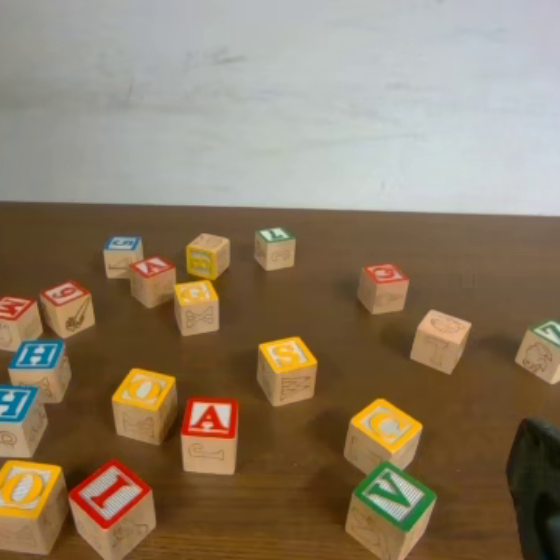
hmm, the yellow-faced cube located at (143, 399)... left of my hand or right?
Left, no doubt.

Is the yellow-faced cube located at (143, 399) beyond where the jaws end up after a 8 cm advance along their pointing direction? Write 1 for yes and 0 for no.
1

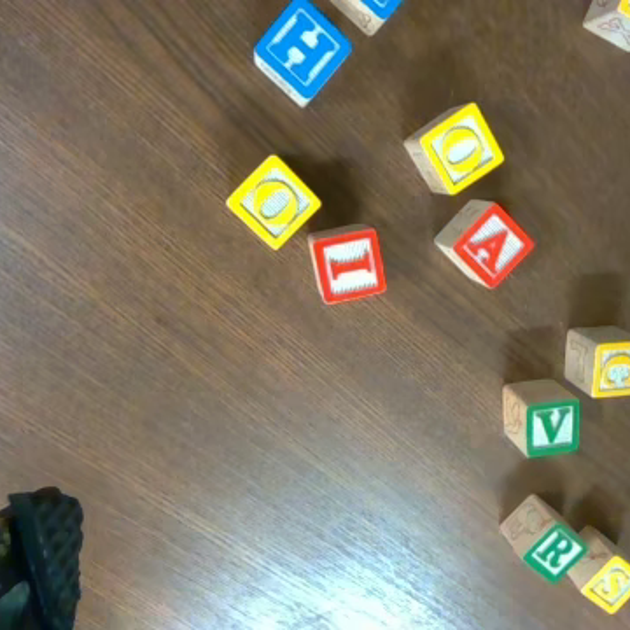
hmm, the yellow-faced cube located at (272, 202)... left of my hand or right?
Left, no doubt.

